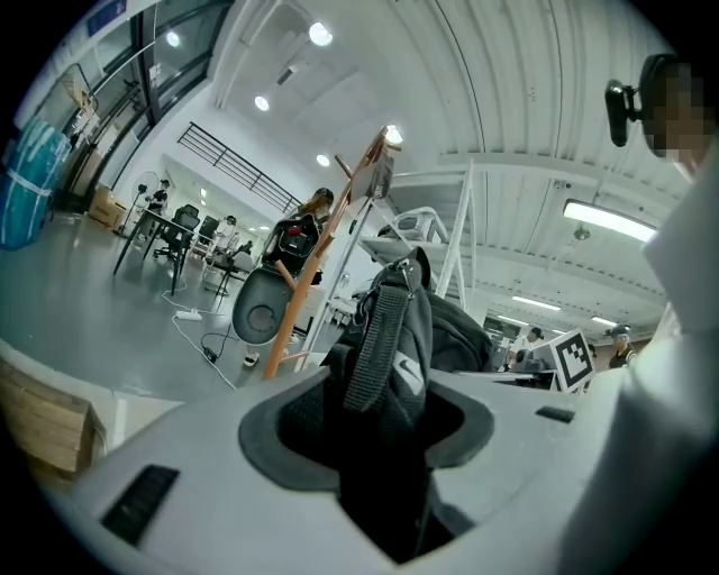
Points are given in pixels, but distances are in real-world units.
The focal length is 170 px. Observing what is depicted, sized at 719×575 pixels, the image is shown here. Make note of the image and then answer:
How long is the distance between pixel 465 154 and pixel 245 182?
582.6cm

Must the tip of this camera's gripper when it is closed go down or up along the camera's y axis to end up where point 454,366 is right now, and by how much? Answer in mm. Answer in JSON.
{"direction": "down", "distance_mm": 49}

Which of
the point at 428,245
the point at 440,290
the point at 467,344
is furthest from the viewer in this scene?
the point at 428,245

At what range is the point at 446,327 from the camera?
0.616 ft

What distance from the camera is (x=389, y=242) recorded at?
89.6 centimetres

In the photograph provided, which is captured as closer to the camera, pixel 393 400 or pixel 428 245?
pixel 393 400

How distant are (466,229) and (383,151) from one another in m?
0.938

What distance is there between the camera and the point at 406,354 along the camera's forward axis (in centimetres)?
8.9

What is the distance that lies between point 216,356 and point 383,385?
141.6 centimetres

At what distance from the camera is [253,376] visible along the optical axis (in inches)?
38.74

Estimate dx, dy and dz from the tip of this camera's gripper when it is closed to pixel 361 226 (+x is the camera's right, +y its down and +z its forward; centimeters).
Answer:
(-1.4, -40.7, 89.6)

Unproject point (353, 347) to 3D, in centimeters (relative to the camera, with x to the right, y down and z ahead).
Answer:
(-0.5, 3.8, 9.7)

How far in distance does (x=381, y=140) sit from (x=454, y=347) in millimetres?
667

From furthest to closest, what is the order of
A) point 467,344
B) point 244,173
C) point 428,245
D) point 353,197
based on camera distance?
point 244,173
point 428,245
point 353,197
point 467,344

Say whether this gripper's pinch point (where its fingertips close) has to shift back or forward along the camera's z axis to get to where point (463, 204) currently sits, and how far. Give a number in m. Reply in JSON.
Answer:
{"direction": "forward", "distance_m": 0.570}

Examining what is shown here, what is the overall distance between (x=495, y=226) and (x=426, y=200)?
2.026 metres

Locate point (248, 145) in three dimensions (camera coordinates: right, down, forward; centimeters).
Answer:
(-351.8, -430.8, 378.6)

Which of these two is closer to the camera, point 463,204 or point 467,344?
point 467,344

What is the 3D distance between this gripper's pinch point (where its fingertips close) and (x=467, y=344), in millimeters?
137

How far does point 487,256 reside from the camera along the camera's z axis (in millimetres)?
2754

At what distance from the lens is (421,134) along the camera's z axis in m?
1.381

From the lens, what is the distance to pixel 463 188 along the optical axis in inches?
27.81

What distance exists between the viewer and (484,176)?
1.513 meters

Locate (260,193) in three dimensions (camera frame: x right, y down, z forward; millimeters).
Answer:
(-3346, -2960, 4683)

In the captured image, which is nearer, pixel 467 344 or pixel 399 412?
pixel 399 412

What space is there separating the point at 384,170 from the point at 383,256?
2.505 ft

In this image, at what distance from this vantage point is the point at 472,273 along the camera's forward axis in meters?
1.716
